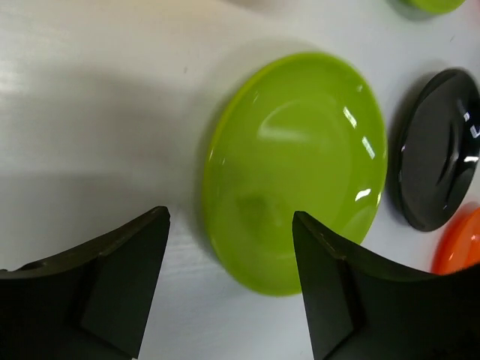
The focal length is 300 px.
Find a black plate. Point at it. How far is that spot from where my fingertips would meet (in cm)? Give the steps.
Where the fingertips would meet: at (227, 215), depth: about 14.9 cm
Black plate: at (436, 159), depth: about 29.0 cm
Ahead = object depth - fingertip depth = 29.0 - 14.9 = 14.1 cm
Right of the fingertips: about 20.1 cm
Down from the fingertips: about -4.0 cm
Straight-line distance = sqrt(ahead^2 + right^2 + down^2) = sqrt(14.1^2 + 20.1^2 + (-4.0)^2) = 24.9 cm
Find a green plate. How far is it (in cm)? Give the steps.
Location: (298, 142)
Opposite edges: (258, 291), (330, 56)
Size in pixels = sqrt((330 - 258)^2 + (291 - 56)^2) = 246 px
Actual size: about 14.7 cm
Depth = focal length * actual size / size in pixels = 300 * 14.7 / 246 = 17.9 cm
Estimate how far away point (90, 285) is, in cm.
7.6
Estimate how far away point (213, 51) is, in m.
0.149
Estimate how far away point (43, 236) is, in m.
0.124
